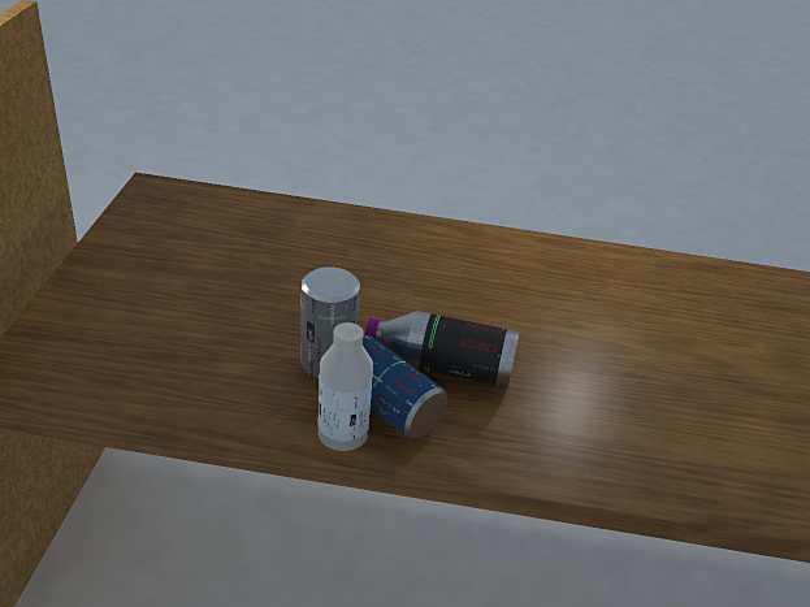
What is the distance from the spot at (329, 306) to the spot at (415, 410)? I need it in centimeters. About 15.0 cm
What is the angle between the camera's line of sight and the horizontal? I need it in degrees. About 37°
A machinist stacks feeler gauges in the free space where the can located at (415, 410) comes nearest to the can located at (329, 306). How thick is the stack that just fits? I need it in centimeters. About 0.9 cm
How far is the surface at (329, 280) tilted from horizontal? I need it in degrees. About 0°
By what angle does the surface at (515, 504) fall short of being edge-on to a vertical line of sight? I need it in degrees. About 1°
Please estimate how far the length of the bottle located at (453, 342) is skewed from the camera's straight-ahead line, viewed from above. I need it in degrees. About 81°
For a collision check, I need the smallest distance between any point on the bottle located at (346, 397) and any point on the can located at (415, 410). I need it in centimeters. About 0.6 cm
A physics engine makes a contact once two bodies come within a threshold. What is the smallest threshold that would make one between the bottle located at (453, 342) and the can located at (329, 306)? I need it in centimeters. About 1.1 cm
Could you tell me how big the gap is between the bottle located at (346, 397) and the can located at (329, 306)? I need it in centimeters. About 5.6 cm
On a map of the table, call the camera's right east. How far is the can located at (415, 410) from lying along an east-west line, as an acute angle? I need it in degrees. About 46°
